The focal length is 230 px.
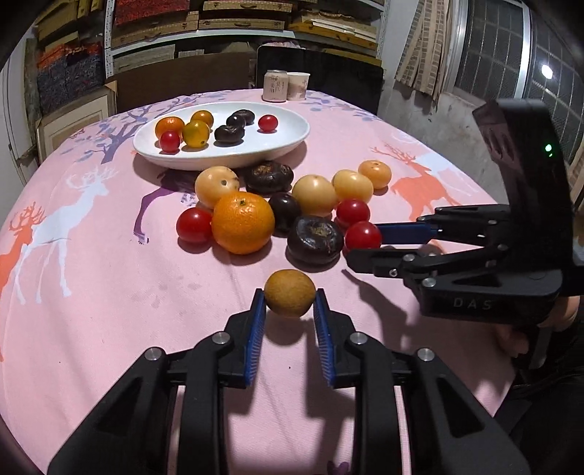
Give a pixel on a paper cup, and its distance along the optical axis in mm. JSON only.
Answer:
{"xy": [298, 85], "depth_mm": 514}

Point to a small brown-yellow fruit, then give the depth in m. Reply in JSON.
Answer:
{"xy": [289, 292], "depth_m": 0.107}

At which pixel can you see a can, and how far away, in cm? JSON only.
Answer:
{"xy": [276, 85], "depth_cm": 48.4}

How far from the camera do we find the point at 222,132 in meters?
0.265

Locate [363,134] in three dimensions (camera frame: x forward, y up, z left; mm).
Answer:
(395, 213, -150)

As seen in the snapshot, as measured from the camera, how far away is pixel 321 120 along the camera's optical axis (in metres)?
0.429

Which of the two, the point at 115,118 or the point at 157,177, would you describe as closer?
the point at 157,177

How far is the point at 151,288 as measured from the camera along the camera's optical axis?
0.137 metres

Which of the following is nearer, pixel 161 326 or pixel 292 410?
pixel 292 410

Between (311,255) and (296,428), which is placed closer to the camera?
(296,428)

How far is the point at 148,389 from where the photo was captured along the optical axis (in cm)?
4.6

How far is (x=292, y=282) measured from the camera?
0.360 ft

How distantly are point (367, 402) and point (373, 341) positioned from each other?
2.7 centimetres

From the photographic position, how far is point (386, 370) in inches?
2.27

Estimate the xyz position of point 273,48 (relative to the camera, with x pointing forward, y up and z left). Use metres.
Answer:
(0.959, 1.132, 0.089)

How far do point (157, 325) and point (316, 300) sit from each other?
10.2 centimetres

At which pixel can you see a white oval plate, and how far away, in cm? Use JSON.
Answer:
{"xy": [226, 160], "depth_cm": 20.9}

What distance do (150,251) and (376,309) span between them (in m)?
0.179

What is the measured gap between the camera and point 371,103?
146.3cm

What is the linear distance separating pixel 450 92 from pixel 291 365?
1767mm

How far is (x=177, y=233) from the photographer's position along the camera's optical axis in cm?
17.4
